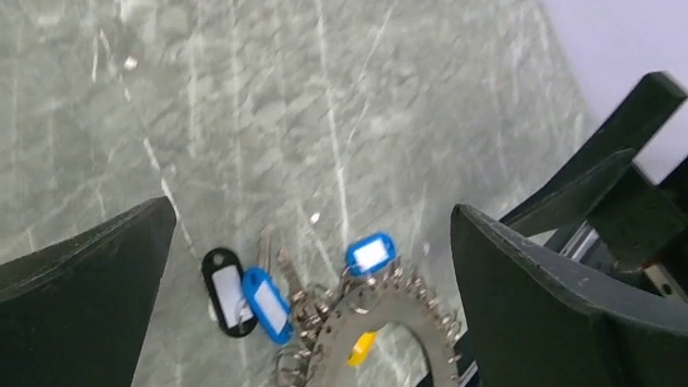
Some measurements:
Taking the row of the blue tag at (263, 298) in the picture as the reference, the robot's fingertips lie above it.
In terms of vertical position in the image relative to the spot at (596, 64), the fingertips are further down.
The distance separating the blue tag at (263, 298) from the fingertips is 14 centimeters.
